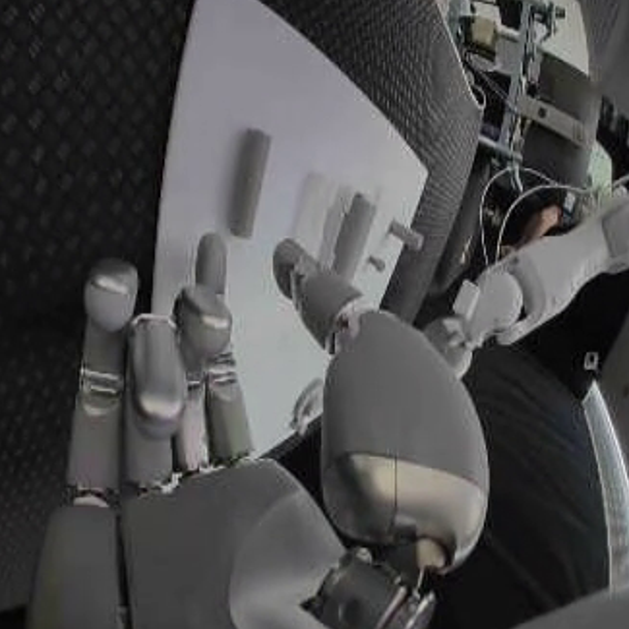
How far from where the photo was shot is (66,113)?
0.06 meters

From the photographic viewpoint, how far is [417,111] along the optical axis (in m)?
0.28

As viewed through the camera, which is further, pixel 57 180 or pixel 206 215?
pixel 206 215

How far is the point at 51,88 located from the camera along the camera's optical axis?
0.175 ft

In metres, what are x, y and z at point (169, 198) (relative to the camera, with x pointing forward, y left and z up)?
(0.116, 0.073, 0.049)

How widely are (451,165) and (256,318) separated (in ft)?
1.63

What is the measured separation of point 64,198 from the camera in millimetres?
77

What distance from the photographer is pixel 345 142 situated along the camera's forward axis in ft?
0.66

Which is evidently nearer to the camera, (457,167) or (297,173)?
(297,173)

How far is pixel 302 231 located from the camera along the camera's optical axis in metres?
0.21

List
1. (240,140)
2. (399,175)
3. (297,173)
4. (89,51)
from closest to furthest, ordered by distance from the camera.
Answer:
(89,51) < (240,140) < (297,173) < (399,175)

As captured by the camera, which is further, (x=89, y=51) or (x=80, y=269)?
(x=80, y=269)

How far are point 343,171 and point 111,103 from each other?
0.589 feet

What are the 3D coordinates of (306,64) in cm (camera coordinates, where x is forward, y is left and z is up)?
(14.2, -0.1, 12.9)

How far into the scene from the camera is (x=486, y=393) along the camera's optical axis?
5.523ft

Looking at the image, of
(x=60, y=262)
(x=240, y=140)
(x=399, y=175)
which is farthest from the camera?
(x=399, y=175)

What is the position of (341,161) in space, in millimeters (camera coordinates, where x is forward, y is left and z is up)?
(208, -26, 102)

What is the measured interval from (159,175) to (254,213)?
56 mm

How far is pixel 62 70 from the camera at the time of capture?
0.05 m

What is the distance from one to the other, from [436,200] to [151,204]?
20.20 inches

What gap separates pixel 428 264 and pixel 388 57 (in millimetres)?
506

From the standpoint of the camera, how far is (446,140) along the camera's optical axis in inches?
15.87

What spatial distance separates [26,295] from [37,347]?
0.03m
